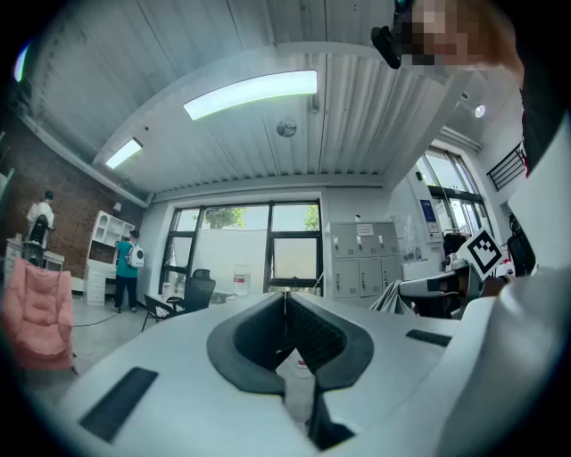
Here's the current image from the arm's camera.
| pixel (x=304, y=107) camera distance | 136.0 centimetres |
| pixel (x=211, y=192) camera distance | 281.8 centimetres |
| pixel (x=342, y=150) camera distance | 200.6 centimetres |
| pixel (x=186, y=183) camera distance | 282.1 centimetres |
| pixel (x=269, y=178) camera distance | 266.7 centimetres |
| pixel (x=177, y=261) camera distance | 297.0 centimetres |
